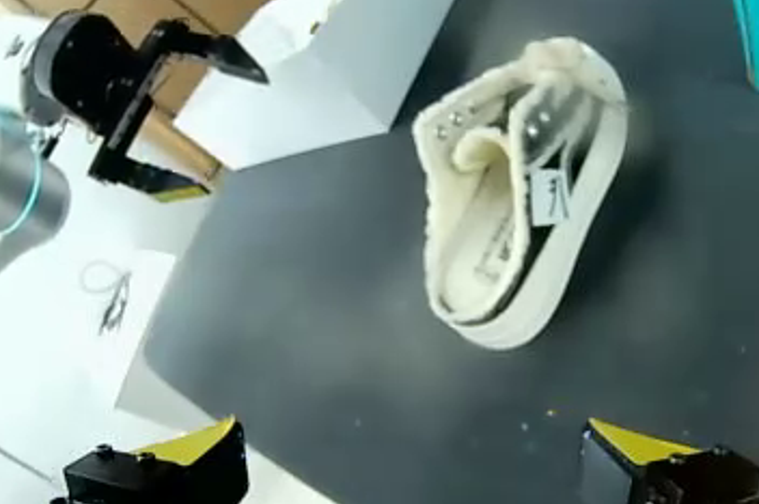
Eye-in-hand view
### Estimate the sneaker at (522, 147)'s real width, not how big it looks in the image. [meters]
0.128m

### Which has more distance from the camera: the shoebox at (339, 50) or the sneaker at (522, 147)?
the shoebox

